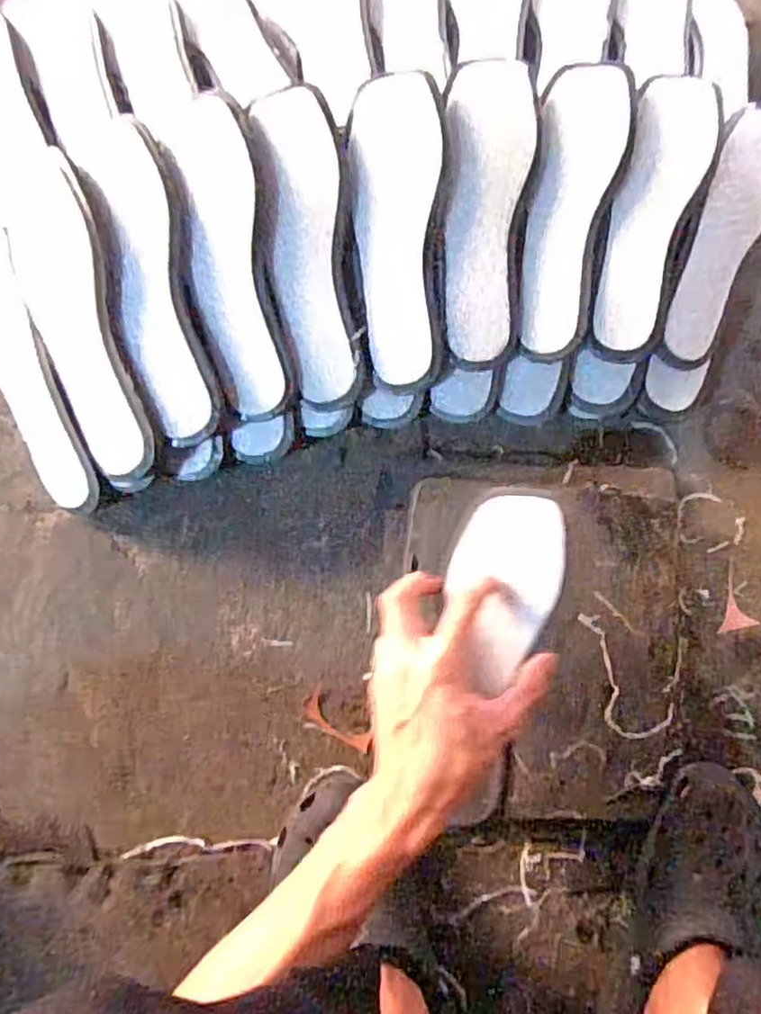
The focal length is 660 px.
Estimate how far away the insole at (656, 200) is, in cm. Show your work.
Edges: (689, 76), (619, 356)
Real span ≈ 24.9 cm
Apparent span = √((689 − 619)² + (356 − 76)²) = 289 px
Depth = focal length × real span / apparent span = 660 × 24.9 / 289 = 56.9 cm
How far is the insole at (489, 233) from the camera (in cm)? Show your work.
Edges: (491, 61), (491, 368)
Real span ≈ 26.0 cm
Apparent span = 368 − 61 = 307 px
Depth = focal length × real span / apparent span = 660 × 26.0 / 307 = 55.9 cm
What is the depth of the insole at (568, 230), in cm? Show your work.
Edges: (593, 64), (557, 359)
Real span ≈ 25.6 cm
Apparent span = √((593 − 557)² + (359 − 64)²) = 297 px
Depth = focal length × real span / apparent span = 660 × 25.6 / 297 = 56.9 cm
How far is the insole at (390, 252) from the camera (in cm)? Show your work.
Edges: (395, 73), (395, 392)
Real span ≈ 26.6 cm
Apparent span = 392 − 73 = 319 px
Depth = focal length × real span / apparent span = 660 × 26.6 / 319 = 55.0 cm
